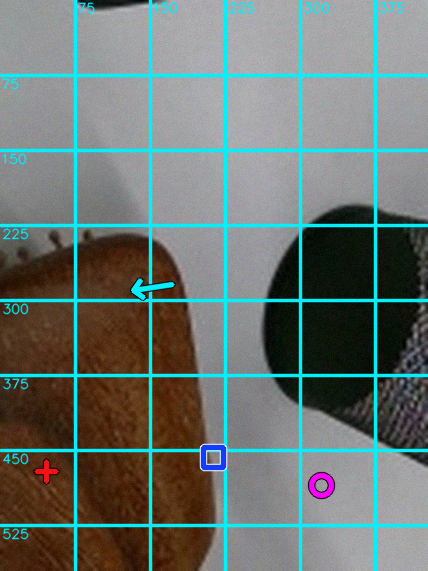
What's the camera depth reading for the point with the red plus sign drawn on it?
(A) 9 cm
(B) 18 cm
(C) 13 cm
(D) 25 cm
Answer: B
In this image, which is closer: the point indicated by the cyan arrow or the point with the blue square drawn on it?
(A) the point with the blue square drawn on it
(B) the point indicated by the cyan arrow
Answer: B
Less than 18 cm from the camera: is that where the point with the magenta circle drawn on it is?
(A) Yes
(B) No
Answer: B
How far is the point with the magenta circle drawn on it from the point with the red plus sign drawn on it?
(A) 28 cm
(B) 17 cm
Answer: B
